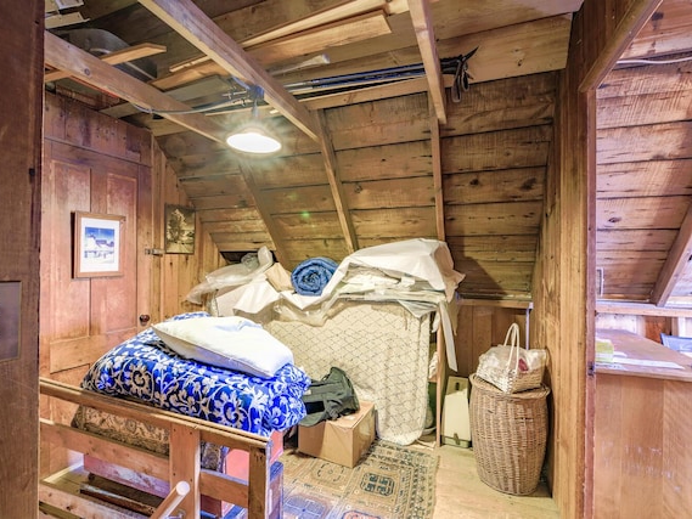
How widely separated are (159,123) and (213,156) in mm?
401

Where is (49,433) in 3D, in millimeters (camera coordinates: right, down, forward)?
(-1181, 692, 1367)

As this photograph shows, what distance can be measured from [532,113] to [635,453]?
66.6 inches

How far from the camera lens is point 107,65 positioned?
1.50 meters

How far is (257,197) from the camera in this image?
107 inches

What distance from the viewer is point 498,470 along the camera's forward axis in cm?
196

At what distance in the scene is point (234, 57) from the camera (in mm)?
1322

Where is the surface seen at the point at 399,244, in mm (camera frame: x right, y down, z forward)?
(382, -104, 2491)

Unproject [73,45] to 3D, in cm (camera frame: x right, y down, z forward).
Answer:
(-112, -88, 141)

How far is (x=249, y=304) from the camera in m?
2.63

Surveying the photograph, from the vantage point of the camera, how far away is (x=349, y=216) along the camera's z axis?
2.65m

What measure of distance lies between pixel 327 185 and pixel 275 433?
64.6 inches

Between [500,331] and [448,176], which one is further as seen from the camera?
[500,331]

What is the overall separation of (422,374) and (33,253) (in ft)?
7.28

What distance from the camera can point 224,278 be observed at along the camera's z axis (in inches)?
113

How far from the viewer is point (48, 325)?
1.98 m

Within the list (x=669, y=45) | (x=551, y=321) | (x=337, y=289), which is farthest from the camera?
(x=337, y=289)

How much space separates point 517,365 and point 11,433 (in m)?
2.03

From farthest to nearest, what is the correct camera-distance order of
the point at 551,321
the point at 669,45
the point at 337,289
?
1. the point at 337,289
2. the point at 551,321
3. the point at 669,45

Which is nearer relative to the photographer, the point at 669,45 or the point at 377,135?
the point at 669,45

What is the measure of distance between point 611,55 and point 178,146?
104 inches

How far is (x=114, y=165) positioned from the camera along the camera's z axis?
7.57ft

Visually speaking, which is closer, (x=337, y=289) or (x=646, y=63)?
(x=646, y=63)
